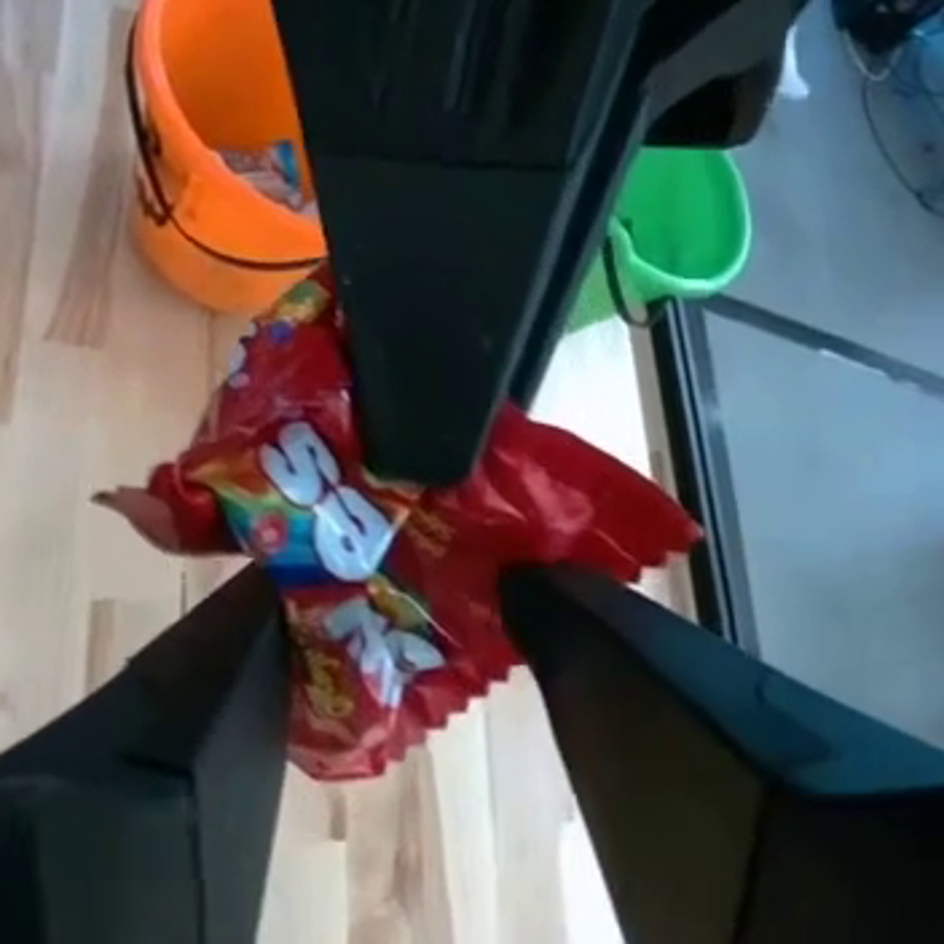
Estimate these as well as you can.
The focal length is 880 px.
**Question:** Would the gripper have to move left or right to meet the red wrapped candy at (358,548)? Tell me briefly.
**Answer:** Compared with the jaws, the red wrapped candy at (358,548) is off to the left.

